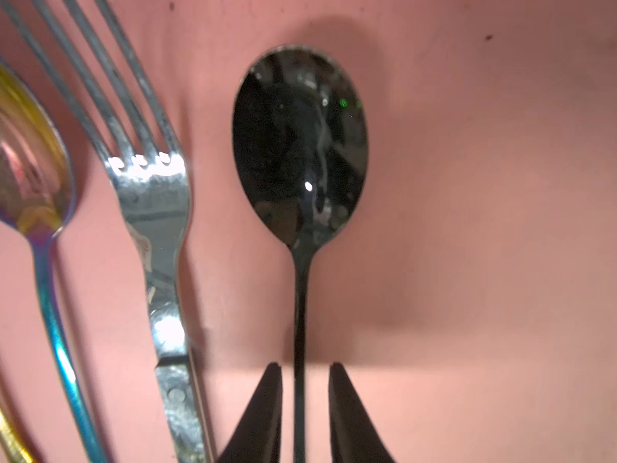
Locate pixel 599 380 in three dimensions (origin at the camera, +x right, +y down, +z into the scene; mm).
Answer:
(129, 62, 118)

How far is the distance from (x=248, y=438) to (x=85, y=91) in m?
0.10

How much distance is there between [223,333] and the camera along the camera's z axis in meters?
0.10

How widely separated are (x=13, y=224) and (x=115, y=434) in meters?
0.09

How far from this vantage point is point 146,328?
98 mm

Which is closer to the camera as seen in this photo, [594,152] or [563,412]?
[594,152]

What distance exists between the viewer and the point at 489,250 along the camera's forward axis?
0.327 feet

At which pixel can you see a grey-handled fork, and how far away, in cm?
(155, 201), 8.5 cm

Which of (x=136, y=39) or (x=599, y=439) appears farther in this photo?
(x=599, y=439)

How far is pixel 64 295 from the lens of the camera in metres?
0.09

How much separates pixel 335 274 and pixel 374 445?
0.05 meters

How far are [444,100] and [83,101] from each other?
113mm

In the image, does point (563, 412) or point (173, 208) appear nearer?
point (173, 208)

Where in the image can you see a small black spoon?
(300, 143)

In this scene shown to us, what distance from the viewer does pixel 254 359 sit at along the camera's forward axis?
0.10 m

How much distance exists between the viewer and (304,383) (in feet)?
0.35

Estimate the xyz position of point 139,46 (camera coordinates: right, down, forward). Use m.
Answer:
(-0.050, -0.051, 0.075)

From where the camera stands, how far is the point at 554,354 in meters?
0.11

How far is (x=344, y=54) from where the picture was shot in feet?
0.26
